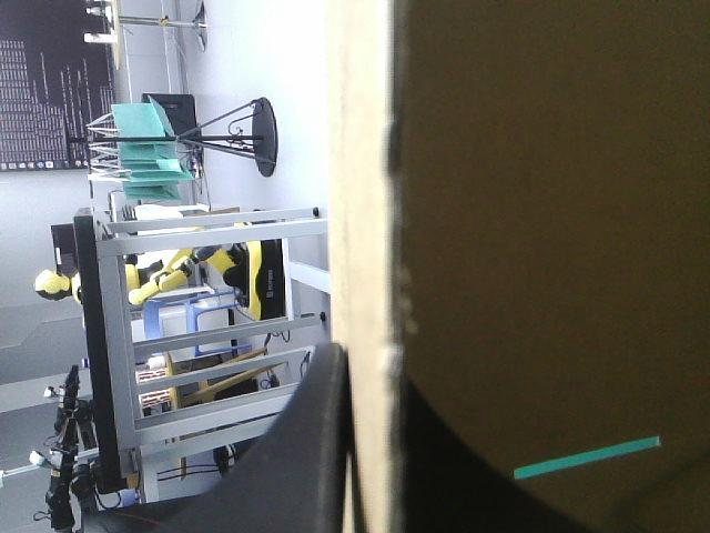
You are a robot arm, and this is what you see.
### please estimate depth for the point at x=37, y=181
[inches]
Estimated at 171.1in.

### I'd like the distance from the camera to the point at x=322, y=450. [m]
About 0.076m.

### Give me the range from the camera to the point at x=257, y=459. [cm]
Around 7.5cm.

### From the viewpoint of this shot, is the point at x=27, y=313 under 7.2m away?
yes

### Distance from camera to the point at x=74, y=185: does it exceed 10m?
no

